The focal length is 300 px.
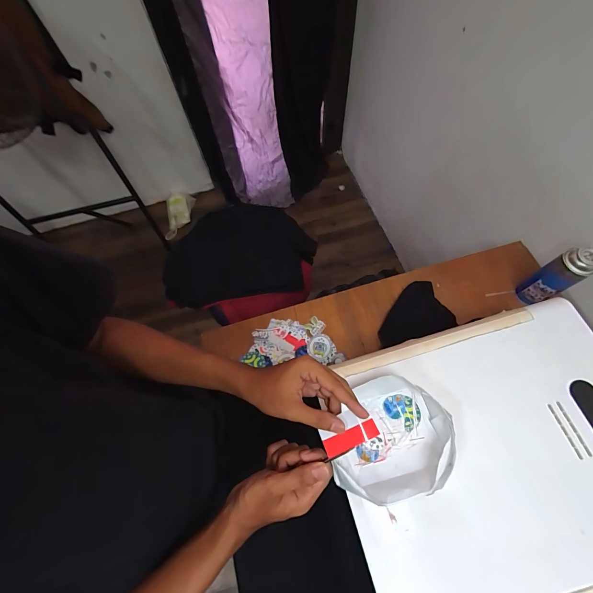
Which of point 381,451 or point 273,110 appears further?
point 273,110

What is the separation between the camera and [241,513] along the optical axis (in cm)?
33.2

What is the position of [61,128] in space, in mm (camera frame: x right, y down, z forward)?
(-1110, -792, 1394)

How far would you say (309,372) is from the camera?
1.170ft

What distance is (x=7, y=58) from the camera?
0.883 meters

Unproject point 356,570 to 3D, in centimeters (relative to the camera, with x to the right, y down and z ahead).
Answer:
(10.5, 48.0, 51.8)

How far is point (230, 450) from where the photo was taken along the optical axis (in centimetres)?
65.9

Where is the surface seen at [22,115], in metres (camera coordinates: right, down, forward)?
(-0.979, -0.648, 1.057)

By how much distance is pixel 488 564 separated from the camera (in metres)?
0.416

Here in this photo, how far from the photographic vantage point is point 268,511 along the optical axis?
0.330 meters

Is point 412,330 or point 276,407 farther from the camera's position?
point 412,330

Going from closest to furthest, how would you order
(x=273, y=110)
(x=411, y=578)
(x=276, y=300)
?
(x=411, y=578) < (x=276, y=300) < (x=273, y=110)

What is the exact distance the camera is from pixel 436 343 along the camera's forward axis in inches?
21.29

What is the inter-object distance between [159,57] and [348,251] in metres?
1.292

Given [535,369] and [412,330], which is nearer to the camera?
[535,369]

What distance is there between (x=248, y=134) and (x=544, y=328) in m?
1.696

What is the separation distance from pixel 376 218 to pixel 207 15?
3.995 feet

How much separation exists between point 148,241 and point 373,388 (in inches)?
70.81

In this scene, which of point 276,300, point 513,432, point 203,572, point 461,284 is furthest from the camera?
point 276,300

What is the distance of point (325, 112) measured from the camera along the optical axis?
6.415 ft

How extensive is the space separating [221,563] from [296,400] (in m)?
0.190

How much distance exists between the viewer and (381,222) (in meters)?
1.852

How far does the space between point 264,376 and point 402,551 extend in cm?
33.8
